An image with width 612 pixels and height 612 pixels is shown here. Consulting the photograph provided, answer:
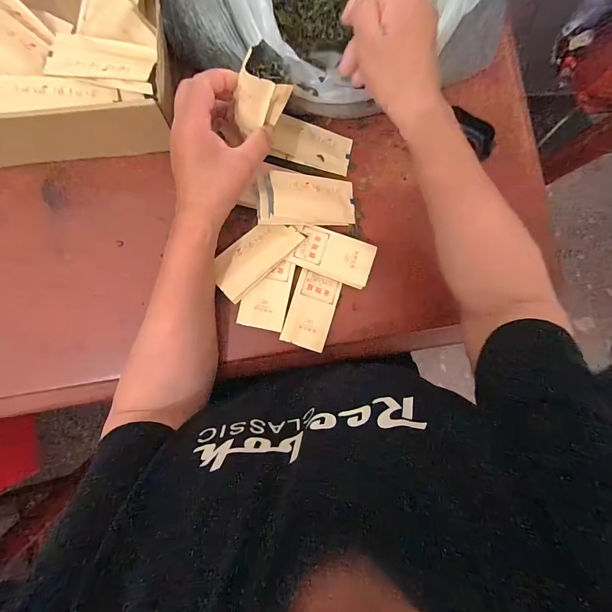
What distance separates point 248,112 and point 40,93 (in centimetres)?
20.8

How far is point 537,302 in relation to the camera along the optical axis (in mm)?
303

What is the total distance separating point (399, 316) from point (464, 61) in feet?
1.016

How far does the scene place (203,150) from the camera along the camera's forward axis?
0.992ft

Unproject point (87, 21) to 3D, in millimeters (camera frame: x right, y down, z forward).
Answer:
(-235, -306, 372)

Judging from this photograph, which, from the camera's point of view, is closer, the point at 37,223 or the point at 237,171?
the point at 237,171

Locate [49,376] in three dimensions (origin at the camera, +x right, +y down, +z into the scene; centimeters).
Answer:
(-29.2, 8.1, 38.8)

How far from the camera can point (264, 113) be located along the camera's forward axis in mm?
313

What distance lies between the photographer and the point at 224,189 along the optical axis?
0.312 meters

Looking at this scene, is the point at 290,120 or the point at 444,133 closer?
the point at 444,133

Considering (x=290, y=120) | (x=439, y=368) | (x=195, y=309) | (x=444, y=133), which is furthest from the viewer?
(x=439, y=368)

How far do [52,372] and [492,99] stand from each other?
655 millimetres

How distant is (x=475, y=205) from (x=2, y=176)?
516 mm

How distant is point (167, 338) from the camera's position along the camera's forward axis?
0.328 metres

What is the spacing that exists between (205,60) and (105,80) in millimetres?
106

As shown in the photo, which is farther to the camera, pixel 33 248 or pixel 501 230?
pixel 33 248

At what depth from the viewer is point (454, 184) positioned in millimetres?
302

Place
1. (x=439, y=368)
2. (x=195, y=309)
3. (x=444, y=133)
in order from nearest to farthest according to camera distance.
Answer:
(x=444, y=133)
(x=195, y=309)
(x=439, y=368)

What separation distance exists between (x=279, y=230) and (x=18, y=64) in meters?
0.301

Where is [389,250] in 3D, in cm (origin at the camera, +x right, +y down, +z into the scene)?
(10.1, -6.6, 40.5)

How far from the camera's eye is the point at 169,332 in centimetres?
32.8

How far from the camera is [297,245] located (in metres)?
0.392

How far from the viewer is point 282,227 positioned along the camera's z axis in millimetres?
396
